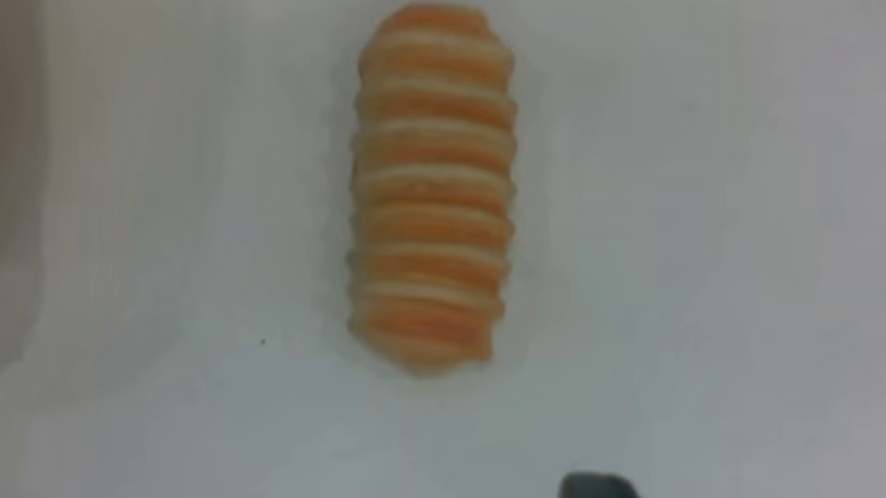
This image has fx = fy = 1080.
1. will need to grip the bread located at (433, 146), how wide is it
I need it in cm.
6.2 cm
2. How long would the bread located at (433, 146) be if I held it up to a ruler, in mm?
144 mm
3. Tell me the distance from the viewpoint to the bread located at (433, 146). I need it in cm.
40.3 cm
